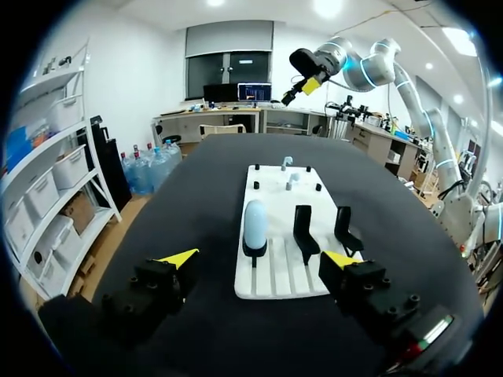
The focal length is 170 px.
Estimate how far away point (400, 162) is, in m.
1.661
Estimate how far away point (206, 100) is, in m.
2.314
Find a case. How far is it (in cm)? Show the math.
Location: (255, 224)
Opposite edges: (253, 249), (256, 200)
Apparent size = sqrt((256 - 253)**2 + (249 - 200)**2) = 49 px
Actual size ~ 5.1 cm
Distance = focal length * actual size / apparent size = 170 * 5.1 / 49 = 17.7 cm
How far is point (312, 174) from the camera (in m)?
0.364
